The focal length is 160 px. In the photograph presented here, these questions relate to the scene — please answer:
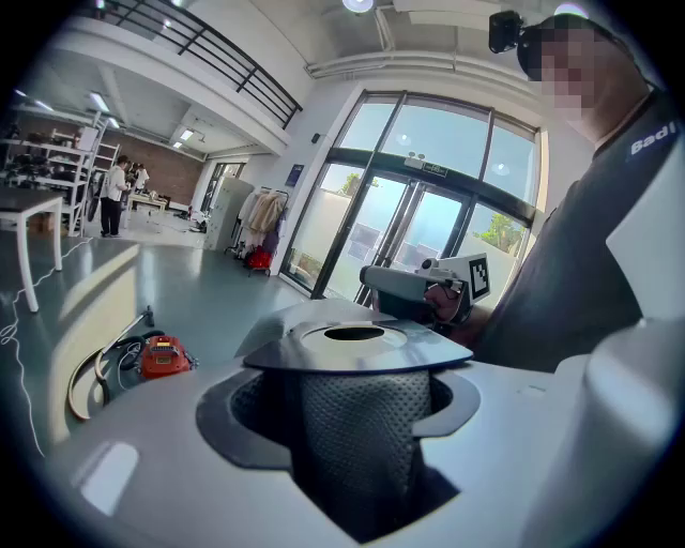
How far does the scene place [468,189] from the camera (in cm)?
171.1

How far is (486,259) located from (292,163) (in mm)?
3430

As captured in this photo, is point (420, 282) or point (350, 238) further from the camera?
point (350, 238)

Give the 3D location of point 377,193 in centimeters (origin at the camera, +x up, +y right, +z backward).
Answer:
(119.7, 54.7, -232.3)

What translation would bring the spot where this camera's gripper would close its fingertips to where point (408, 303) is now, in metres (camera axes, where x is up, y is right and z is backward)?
(0.011, 0.077, -0.085)

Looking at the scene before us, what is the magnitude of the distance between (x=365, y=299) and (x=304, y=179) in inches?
88.90

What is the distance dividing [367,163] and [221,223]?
10.389 feet

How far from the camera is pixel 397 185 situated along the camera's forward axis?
219.0 centimetres

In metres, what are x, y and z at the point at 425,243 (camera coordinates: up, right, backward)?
(0.371, 1.140, -2.045)

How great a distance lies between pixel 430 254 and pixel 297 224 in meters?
2.314

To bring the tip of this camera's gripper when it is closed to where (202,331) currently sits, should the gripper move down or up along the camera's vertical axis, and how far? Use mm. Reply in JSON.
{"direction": "down", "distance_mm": 474}

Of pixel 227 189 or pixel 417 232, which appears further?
pixel 227 189

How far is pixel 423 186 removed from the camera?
6.660 ft

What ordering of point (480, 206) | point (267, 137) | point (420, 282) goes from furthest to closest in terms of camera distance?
point (267, 137) > point (480, 206) > point (420, 282)

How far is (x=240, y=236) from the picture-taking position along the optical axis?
2932mm

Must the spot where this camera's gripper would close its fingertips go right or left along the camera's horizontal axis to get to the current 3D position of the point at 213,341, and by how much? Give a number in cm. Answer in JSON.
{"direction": "left", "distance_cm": 107.4}

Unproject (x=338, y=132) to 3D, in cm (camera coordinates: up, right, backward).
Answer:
(266.8, -5.8, -254.7)

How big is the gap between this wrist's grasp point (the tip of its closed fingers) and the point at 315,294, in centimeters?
263.9

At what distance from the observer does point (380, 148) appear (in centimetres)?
224.4

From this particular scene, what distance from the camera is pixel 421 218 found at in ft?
6.797

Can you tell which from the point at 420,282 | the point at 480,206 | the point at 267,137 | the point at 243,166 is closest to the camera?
the point at 420,282

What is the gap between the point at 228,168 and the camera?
4.419 m

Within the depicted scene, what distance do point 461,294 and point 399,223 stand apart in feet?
7.314

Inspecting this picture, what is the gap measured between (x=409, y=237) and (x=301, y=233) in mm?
1886

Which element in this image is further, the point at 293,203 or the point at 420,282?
the point at 293,203

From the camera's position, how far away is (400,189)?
2.170 metres

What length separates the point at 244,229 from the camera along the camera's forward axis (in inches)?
113.88
